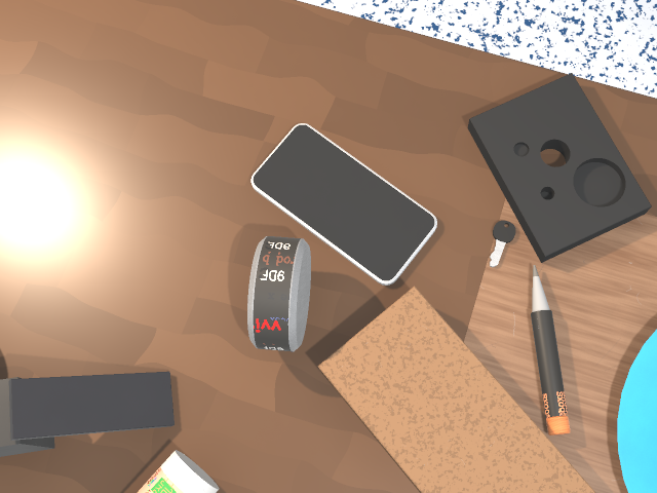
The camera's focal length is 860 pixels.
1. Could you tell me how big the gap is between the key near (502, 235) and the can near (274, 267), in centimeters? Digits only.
14
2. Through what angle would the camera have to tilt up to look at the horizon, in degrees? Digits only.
73
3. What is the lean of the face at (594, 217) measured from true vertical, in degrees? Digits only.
90
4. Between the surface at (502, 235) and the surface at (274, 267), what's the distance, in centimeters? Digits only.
20
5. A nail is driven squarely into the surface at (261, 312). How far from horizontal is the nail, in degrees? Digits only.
57
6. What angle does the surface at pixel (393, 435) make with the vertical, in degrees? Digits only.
90
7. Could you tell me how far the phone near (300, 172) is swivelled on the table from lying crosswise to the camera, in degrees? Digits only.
39
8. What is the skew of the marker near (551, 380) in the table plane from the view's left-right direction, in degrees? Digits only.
86
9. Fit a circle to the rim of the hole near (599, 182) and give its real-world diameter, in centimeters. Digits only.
4
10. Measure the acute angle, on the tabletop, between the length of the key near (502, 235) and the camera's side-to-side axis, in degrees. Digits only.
68
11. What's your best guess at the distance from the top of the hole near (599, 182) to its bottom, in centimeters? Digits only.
1
